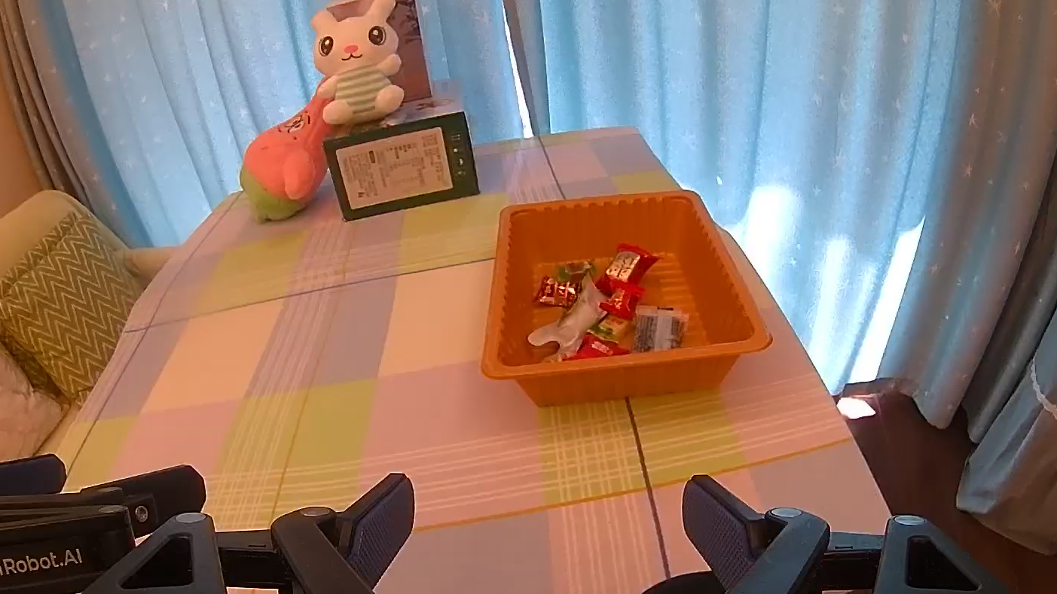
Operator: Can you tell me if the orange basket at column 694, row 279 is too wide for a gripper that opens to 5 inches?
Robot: yes
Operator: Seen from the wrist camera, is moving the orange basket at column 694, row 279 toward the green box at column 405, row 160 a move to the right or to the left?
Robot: left
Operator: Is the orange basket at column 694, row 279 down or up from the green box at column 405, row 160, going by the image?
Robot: down
